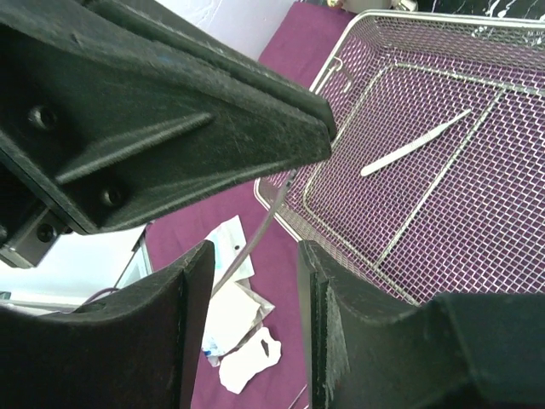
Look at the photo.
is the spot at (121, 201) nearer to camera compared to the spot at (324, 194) yep
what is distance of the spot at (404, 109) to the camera 0.374 metres from the camera.
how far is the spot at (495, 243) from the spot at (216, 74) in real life About 0.278 metres.
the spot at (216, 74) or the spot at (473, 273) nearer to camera It's the spot at (216, 74).
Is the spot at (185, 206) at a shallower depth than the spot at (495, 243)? yep
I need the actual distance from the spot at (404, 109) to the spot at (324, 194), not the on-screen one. About 0.135 metres apart.
